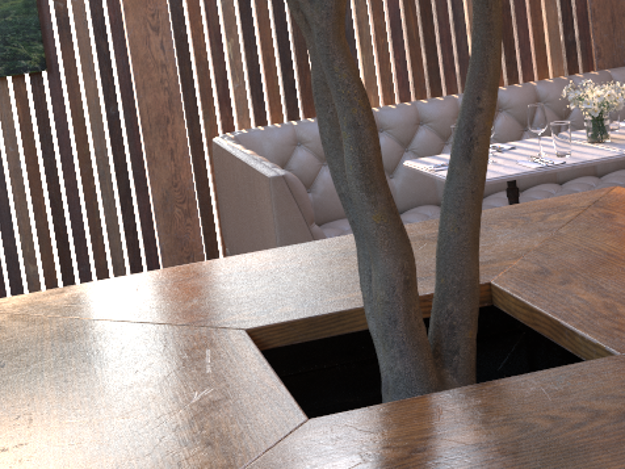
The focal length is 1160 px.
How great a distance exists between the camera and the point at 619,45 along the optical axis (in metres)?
7.03

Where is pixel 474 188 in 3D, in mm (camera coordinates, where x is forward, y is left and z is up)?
(2057, -282, 82)

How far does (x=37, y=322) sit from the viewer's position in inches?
101

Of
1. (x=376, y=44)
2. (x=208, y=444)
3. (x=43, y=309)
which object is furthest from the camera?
(x=376, y=44)

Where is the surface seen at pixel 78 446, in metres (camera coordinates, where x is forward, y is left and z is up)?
(1.83, 0.36, -0.33)

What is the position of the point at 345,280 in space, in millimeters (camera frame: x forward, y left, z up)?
(2573, -72, -98)

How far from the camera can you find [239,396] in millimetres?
1957

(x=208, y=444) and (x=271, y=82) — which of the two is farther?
(x=271, y=82)

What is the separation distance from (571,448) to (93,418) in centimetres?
77

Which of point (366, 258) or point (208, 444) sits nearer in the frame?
point (208, 444)

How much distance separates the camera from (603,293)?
2257 millimetres

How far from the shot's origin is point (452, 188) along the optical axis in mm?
2064

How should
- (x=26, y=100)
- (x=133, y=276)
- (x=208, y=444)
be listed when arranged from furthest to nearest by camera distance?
(x=26, y=100)
(x=133, y=276)
(x=208, y=444)

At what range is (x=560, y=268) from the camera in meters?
2.46

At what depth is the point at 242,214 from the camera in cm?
561

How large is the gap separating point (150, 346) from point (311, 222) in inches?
106

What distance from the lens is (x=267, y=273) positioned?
2715 mm

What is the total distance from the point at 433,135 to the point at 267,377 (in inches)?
185

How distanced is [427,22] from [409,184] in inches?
38.4

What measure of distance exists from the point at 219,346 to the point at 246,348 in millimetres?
63

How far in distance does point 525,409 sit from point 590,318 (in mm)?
418

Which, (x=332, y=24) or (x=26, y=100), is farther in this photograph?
(x=26, y=100)

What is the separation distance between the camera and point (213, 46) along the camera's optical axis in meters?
6.43
